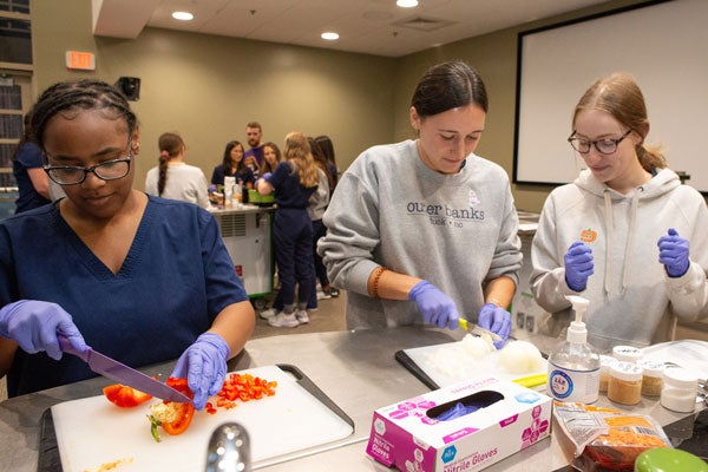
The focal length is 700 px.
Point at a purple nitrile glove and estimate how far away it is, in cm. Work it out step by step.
Position in the image: (203, 367)
Edges: (195, 407), (212, 333)
Size in the image = sqrt((212 - 195)^2 + (407 - 333)^2) = 76 px
Actual size ≈ 12.7 cm
Distance = focal length * actual size / size in the image = 700 * 12.7 / 76 = 117.0 cm
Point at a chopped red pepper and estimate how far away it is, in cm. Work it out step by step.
Position in the image: (179, 408)
Edges: (176, 434), (181, 379)
Size in the image = sqrt((181 - 176)^2 + (434 - 379)^2) = 55 px
Actual size ≈ 8.5 cm
Distance = focal length * actual size / size in the image = 700 * 8.5 / 55 = 108.2 cm
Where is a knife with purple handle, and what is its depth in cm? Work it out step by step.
Position in the image: (123, 373)
Edges: (57, 338), (188, 402)
Size in the image = sqrt((188 - 57)^2 + (402 - 338)^2) = 146 px
Actual size ≈ 22.2 cm
Distance = focal length * actual size / size in the image = 700 * 22.2 / 146 = 106.4 cm
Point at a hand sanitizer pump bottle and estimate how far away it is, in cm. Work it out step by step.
Position in the image: (575, 362)
Edges: (572, 401), (578, 296)
Size in the image = sqrt((578 - 572)^2 + (401 - 296)^2) = 105 px
Actual size ≈ 17.4 cm
Distance = focal length * actual size / size in the image = 700 * 17.4 / 105 = 116.0 cm
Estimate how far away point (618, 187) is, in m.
1.688
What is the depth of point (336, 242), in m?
1.552
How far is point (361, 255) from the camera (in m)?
1.548
